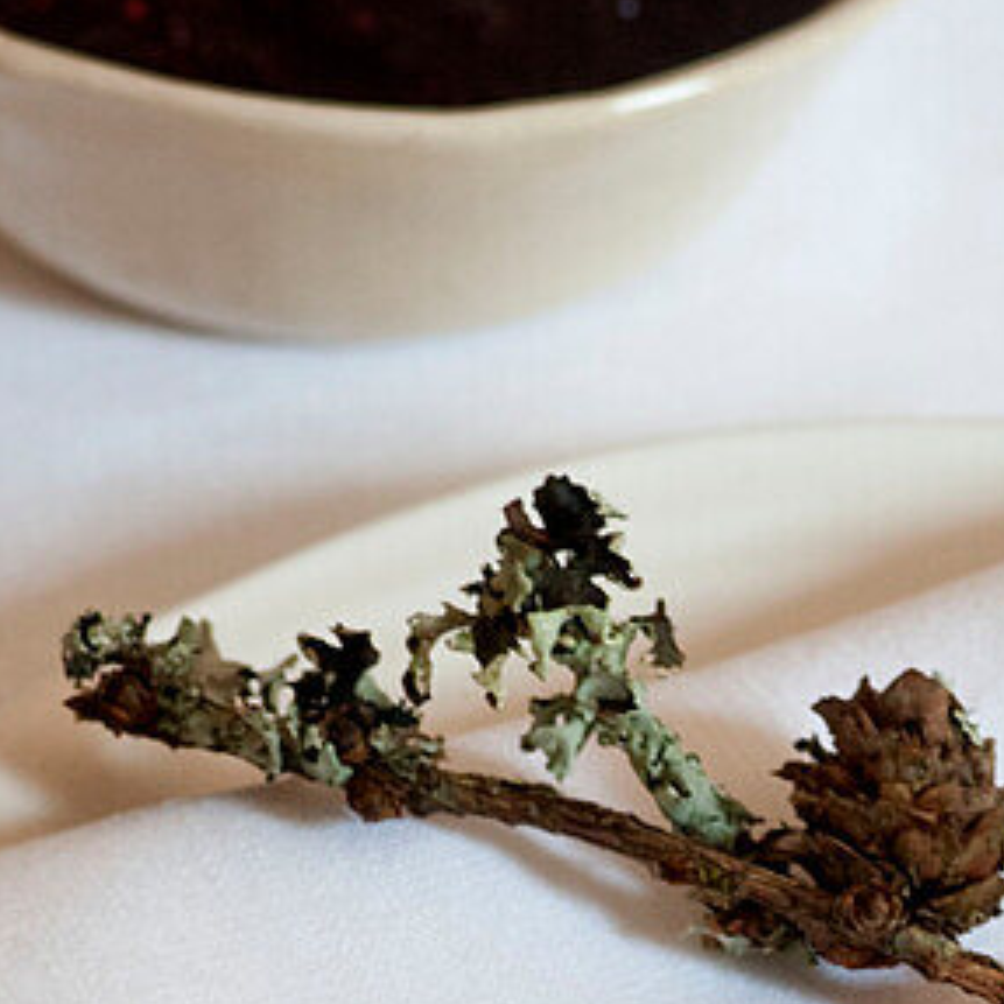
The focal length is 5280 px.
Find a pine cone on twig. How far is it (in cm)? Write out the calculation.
Position in the image: (904, 809)
Endpoints: (827, 697), (984, 921)
Size in the image = sqrt((984 - 827)^2 + (921 - 697)^2) = 274 px
Actual size: about 2.7 cm
Distance from the camera = focal length * actual size / size in the image = 5280 * 2.7 / 274 = 52.0 cm
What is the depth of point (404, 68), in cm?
60.0
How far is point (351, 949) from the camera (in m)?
0.517
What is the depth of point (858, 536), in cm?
58.7
